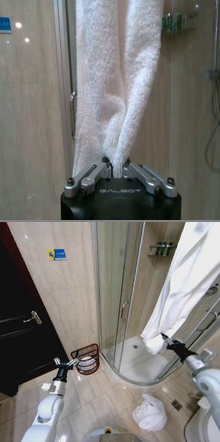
**Less than 30 centimeters between the lens and the towel located at (115,82)?**
Yes.

**Less than 60 centimeters between the lens and pixel (203,17)?**
No.

**Less than 200 centimeters between the lens and pixel (183,170)?**
Yes.

**Less than 80 centimeters between the lens and pixel (183,141)?**
No.

